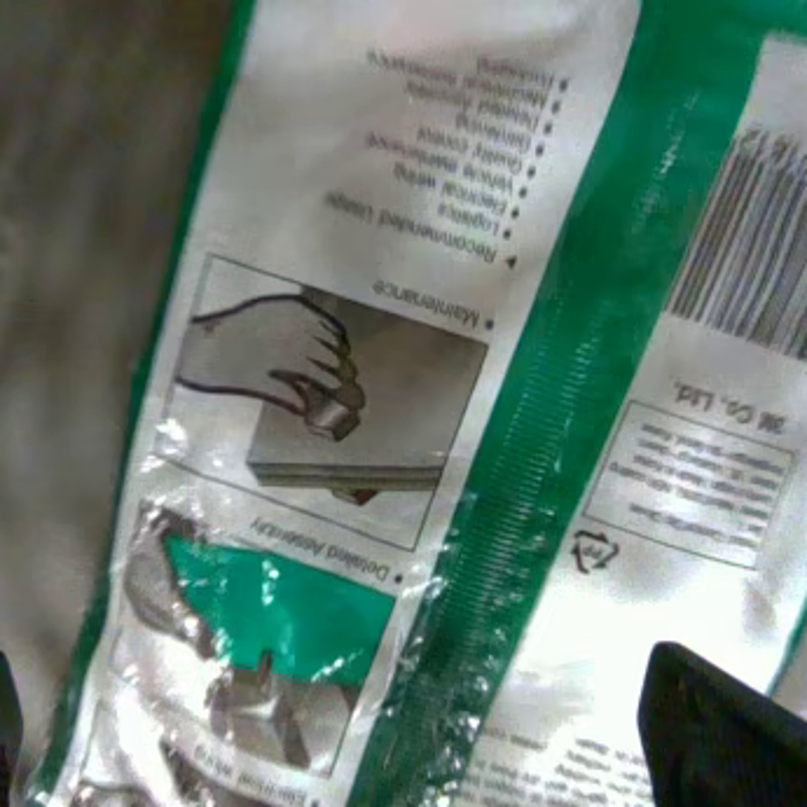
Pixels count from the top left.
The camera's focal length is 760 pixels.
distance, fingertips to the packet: 0.065 meters
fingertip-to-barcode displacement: Right: 0.080 meters, then up: 0.046 meters, then forward: 0.058 meters
